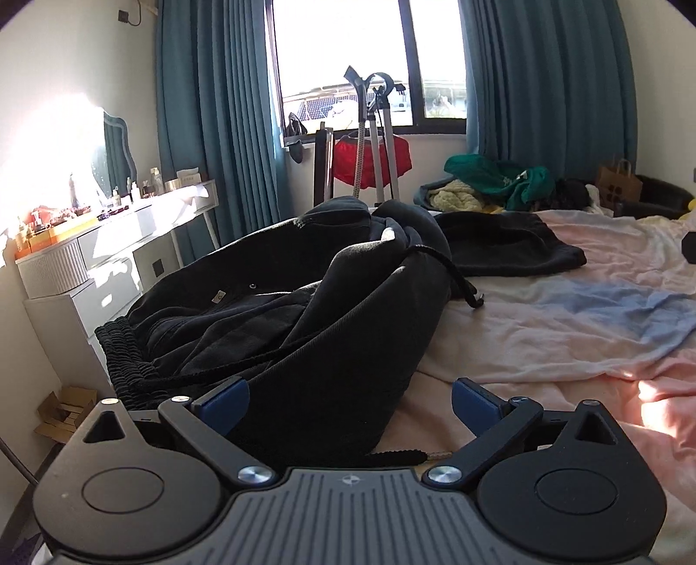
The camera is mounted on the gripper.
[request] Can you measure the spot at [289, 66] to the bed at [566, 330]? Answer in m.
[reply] Around 2.33 meters
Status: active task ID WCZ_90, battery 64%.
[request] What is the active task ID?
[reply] WCZ_90
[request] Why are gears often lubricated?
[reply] Lubrication reduces friction and wear between the gear teeth.
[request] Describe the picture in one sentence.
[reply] A gripper faces a dark jacket lying on a bed in a sunlit bedroom with a white dressing table and blue curtains.
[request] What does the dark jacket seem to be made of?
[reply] Soft woven fabric
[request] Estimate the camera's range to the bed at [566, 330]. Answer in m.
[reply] Around 0.33 meters
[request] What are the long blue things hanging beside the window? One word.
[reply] Curtains
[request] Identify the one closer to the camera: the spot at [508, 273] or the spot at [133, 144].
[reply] The spot at [508, 273]
